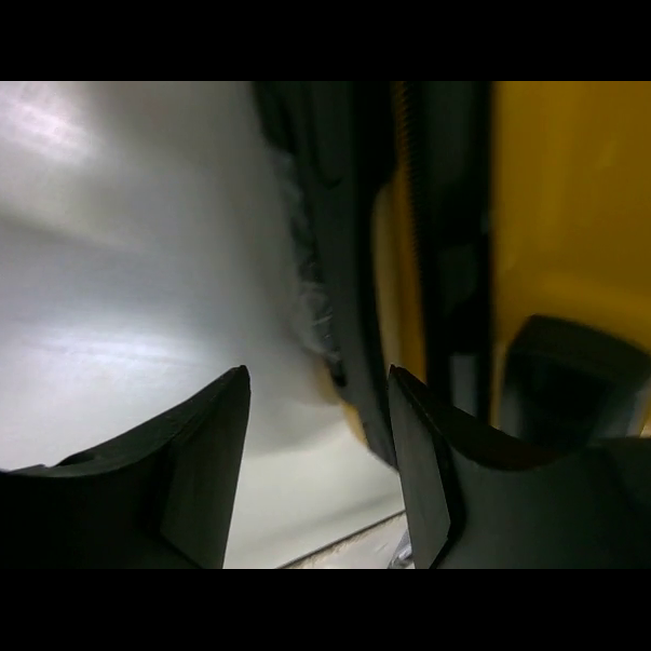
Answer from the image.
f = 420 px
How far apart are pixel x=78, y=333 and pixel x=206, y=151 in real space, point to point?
9.3 cm
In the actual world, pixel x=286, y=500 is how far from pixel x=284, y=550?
6.5 cm
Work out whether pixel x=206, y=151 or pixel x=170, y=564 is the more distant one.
pixel x=206, y=151
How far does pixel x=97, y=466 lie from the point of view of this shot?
6.7 cm
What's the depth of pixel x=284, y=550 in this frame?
37.1 cm
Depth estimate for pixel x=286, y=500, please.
34.0 cm
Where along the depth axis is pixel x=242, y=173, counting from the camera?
19.8 cm
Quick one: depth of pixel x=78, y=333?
17.4 cm
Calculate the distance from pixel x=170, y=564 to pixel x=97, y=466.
2.8 cm
